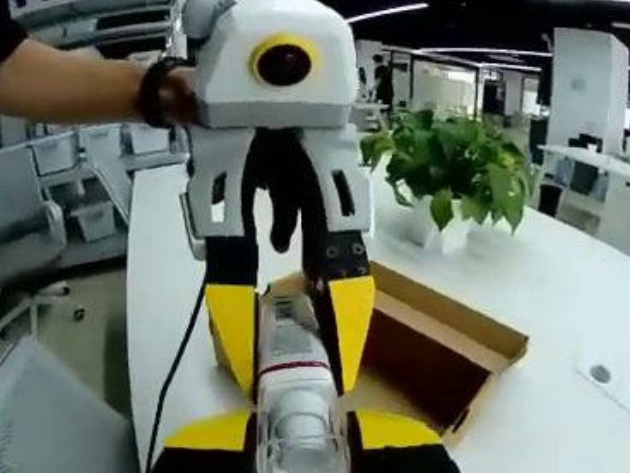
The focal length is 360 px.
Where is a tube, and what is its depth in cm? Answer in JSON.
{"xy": [298, 407], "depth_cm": 10.9}
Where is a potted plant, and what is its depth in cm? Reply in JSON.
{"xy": [447, 167], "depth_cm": 62.3}
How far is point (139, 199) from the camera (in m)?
1.12
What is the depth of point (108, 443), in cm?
30.5
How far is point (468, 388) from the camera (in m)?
0.33
